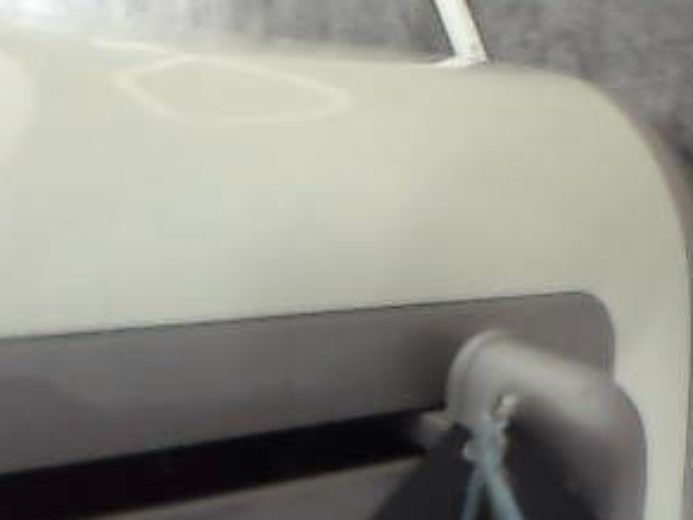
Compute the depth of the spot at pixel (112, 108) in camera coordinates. 13.8 cm
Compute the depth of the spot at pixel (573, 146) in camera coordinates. 17.6 cm
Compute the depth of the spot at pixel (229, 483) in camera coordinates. 13.8 cm
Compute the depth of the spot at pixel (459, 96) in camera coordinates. 17.2 cm
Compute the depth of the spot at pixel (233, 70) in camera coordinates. 15.3 cm
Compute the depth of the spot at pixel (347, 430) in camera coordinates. 14.9 cm
